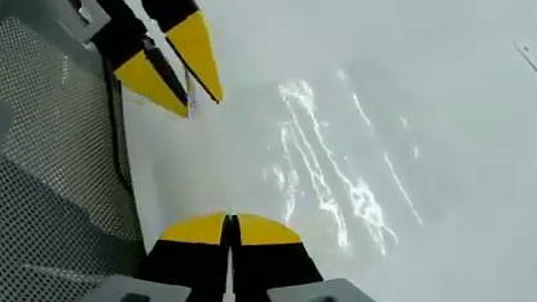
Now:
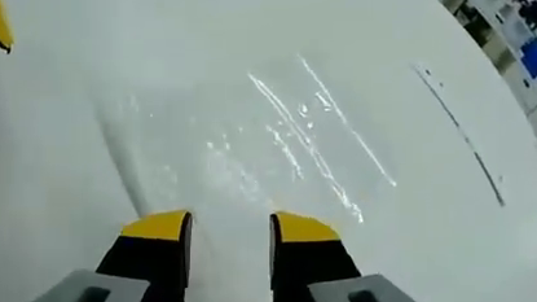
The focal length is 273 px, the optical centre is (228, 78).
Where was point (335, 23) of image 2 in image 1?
[450, 12]
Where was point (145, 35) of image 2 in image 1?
[315, 28]
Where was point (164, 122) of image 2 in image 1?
[349, 90]
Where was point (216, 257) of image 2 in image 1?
[398, 187]
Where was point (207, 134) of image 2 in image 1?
[380, 97]
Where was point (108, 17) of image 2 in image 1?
[279, 16]
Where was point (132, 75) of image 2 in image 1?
[315, 58]
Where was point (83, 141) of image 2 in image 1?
[289, 108]
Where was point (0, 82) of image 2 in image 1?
hidden
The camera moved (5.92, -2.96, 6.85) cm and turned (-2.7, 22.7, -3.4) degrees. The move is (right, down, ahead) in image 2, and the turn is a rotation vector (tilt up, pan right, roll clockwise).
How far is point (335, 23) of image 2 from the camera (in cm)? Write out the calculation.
Same point in image 1: (450, 12)
Lens distortion: too large to triangulate
Depth ≈ 35.6 cm
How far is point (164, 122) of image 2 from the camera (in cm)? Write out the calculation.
Same point in image 1: (349, 90)
Lens distortion: too large to triangulate
Depth ≈ 19.7 cm
